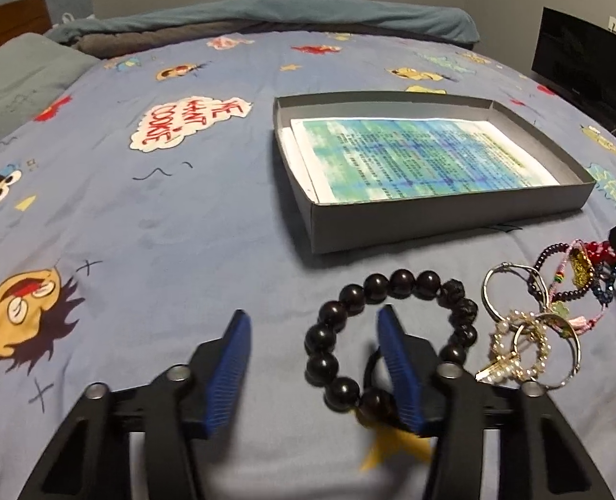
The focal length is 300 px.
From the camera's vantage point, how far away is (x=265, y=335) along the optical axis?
141mm

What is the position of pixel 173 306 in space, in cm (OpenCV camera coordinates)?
(-7.5, 3.2, 15.0)

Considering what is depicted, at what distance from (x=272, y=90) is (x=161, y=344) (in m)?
0.382

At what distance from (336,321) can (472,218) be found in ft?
0.384

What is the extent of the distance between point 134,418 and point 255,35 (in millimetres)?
1069

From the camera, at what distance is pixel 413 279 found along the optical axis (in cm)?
15.6

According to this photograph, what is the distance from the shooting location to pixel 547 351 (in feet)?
0.381

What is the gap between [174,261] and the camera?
0.173m

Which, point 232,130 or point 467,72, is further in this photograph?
point 467,72

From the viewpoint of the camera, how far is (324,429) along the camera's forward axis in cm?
10.9

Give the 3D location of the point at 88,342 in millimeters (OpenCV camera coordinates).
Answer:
(-124, 53, 128)

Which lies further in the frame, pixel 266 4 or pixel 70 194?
pixel 266 4

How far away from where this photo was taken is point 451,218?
17.1 centimetres

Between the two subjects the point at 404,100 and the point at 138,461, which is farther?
the point at 404,100

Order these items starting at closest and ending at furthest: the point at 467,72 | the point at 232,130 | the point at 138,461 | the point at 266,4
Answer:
the point at 138,461, the point at 232,130, the point at 467,72, the point at 266,4

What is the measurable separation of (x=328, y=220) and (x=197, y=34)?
105.6cm

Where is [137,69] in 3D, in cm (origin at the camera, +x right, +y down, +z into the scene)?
(-43.2, -44.9, 55.2)

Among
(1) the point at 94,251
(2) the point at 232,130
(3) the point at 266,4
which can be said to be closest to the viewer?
(1) the point at 94,251

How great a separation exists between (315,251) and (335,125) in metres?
0.183

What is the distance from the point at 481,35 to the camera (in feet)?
5.003

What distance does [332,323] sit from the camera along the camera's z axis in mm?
141

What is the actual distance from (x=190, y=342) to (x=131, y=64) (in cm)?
83.9

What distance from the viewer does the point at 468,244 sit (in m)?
0.179
